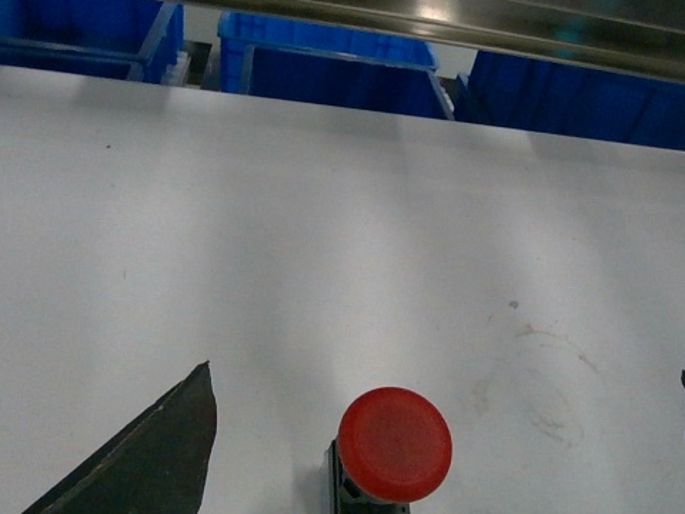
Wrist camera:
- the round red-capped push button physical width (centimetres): 3.7
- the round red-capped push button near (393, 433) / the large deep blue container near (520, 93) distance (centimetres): 71.6
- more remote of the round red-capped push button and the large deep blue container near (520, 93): large deep blue container
